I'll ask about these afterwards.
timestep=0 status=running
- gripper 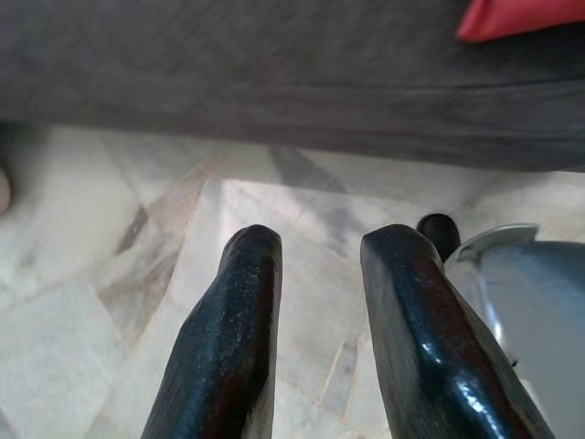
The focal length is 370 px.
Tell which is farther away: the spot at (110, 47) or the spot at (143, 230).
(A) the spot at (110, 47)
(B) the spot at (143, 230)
(B)
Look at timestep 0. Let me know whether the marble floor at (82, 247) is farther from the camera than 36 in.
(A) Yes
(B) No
(B)
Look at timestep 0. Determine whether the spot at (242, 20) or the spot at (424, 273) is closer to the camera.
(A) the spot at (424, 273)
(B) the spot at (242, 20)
(A)
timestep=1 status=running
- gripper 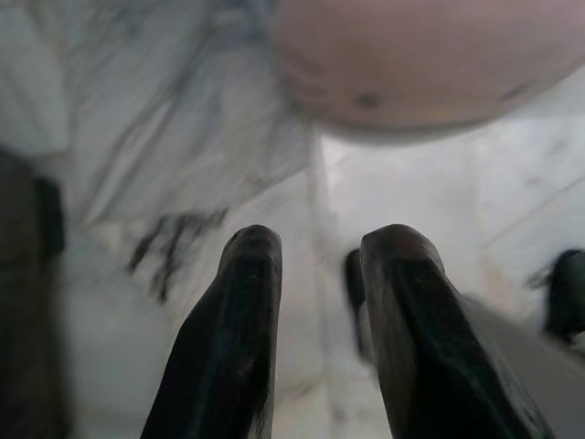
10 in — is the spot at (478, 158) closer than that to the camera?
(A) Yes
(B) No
(B)
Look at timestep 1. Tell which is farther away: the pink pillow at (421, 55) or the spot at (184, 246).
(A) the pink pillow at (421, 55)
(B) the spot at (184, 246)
(B)
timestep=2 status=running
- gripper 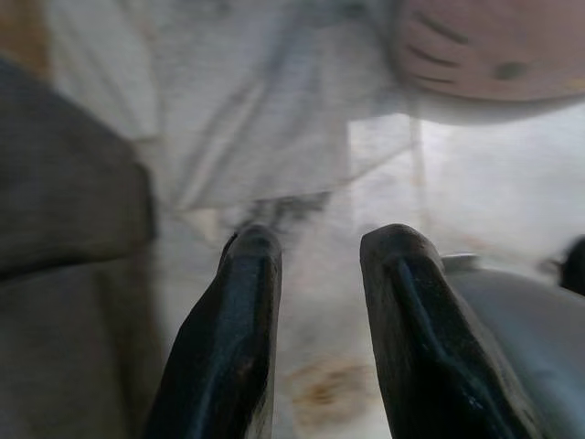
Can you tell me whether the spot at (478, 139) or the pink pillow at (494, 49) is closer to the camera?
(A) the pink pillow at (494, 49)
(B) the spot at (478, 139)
(A)
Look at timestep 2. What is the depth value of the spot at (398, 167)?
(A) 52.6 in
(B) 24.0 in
(B)
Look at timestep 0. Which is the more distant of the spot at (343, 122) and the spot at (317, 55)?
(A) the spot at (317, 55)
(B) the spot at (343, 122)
(B)
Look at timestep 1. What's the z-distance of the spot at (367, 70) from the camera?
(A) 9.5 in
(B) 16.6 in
(B)
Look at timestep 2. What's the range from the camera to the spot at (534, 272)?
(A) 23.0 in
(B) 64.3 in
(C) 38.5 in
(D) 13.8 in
(A)
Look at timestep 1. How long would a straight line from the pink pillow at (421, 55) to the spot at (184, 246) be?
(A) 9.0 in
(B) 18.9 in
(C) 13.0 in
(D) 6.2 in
(B)
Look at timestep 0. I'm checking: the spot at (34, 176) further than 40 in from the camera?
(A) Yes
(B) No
(B)
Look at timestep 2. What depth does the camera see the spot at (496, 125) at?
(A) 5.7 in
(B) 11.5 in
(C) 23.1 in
(C)
